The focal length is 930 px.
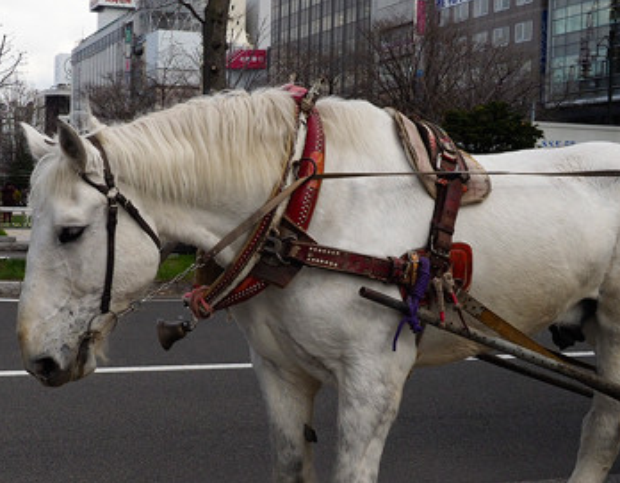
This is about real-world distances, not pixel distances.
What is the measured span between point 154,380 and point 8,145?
59.1 m

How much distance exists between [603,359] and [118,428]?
9.91 feet

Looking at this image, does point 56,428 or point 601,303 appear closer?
point 601,303

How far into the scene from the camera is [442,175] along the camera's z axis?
135 inches

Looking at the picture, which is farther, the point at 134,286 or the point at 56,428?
the point at 56,428

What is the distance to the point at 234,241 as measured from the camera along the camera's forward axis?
10.7 feet

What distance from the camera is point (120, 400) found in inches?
255

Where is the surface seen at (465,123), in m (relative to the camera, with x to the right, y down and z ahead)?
(3.45, -2.62, 21.04)

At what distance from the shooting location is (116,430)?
18.7 feet

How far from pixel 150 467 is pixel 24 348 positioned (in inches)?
87.3

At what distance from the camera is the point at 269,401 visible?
341 centimetres

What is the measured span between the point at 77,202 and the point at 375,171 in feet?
3.52

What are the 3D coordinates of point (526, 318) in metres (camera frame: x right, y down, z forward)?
(0.85, 0.30, 3.75)

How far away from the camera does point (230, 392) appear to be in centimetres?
672

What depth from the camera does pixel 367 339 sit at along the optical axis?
3.20 metres

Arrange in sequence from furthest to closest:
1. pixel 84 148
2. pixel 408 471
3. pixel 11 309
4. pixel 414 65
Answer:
pixel 414 65
pixel 11 309
pixel 408 471
pixel 84 148

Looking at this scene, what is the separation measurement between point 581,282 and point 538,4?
2519 inches

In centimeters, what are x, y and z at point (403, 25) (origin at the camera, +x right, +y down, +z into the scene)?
(398, -923, 4017)

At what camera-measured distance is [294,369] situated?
340 cm

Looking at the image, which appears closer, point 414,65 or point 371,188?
point 371,188

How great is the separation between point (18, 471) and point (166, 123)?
2.51 metres

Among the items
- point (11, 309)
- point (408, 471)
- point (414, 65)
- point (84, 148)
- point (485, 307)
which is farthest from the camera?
point (414, 65)

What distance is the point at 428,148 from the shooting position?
11.6 feet
